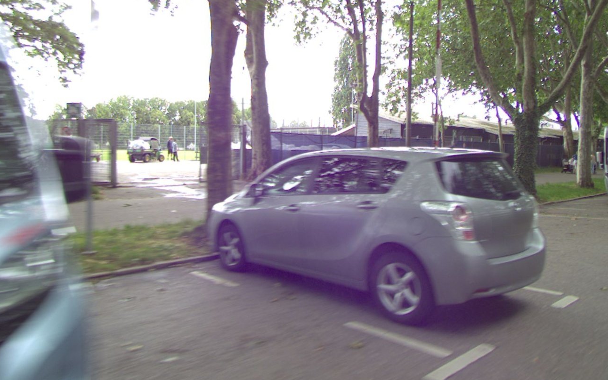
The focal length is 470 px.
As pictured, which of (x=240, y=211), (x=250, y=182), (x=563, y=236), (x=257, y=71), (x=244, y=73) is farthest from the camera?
(x=244, y=73)

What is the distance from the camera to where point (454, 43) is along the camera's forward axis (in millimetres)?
31985

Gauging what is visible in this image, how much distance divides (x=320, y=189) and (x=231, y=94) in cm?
345

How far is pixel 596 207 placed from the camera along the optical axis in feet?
49.7

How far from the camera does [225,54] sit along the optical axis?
7.78 meters

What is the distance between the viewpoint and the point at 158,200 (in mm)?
12423

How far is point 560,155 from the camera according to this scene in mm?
44333

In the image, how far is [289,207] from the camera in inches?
218

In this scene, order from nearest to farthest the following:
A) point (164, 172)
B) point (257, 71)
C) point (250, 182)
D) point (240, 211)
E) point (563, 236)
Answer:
point (250, 182) < point (240, 211) < point (563, 236) < point (257, 71) < point (164, 172)

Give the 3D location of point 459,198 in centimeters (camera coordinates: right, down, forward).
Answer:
(133, 6, 418)

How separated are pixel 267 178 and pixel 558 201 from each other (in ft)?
48.9

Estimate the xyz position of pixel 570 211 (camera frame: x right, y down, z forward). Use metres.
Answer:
(7.50, 0.55, 14.09)

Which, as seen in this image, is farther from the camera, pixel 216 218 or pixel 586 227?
pixel 586 227

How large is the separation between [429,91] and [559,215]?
1842 cm

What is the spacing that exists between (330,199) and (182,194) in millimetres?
9367

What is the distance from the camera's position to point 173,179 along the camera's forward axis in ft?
59.8

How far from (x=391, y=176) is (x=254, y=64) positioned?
1398 cm

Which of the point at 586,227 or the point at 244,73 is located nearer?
the point at 586,227

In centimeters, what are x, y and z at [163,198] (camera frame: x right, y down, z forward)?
(-392, 24, 1275)

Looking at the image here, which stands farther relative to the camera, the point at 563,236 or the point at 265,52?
the point at 265,52

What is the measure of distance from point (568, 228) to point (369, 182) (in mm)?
7902

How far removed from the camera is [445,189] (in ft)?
13.9

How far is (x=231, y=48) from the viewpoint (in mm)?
7780
